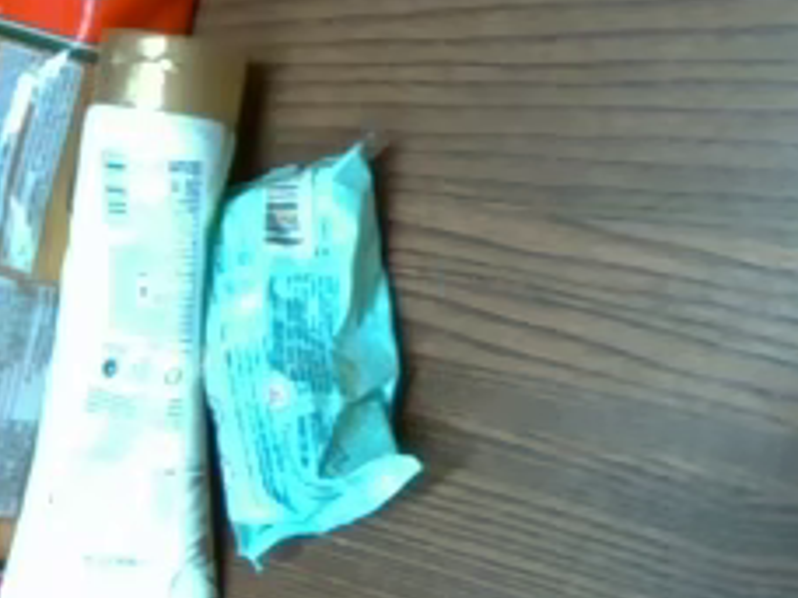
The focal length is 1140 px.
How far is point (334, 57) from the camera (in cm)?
39.5
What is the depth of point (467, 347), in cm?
37.1
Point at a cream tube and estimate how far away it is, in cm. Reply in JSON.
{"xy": [110, 575], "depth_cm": 37.3}
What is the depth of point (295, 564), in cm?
38.4
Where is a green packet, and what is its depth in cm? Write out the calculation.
Location: (302, 347)
Opposite edges: (271, 173), (329, 529)
Size in the image = sqrt((329 - 271)**2 + (529 - 173)**2) = 361 px
Real size ~ 11.3 cm
Depth = focal length * real size / size in the image = 1140 * 11.3 / 361 = 35.7 cm
